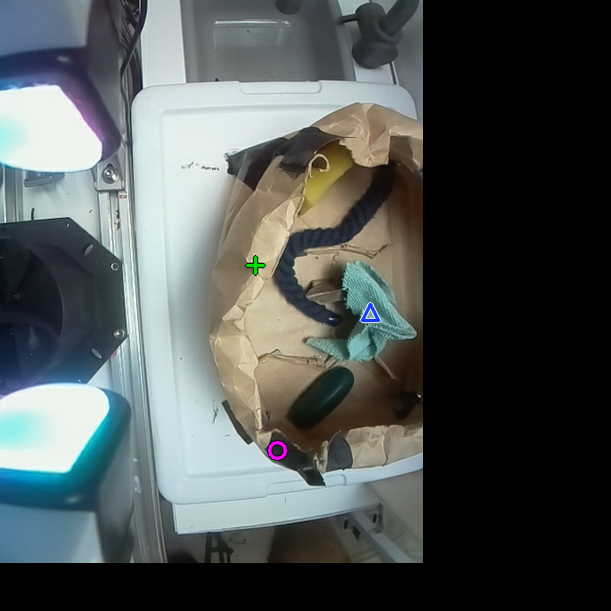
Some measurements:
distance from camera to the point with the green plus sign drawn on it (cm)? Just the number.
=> 18.4
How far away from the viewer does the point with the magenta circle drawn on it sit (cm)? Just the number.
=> 19.8
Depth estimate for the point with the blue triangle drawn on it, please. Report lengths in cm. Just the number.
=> 25.7
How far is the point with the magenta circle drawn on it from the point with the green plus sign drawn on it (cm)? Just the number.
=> 12.6
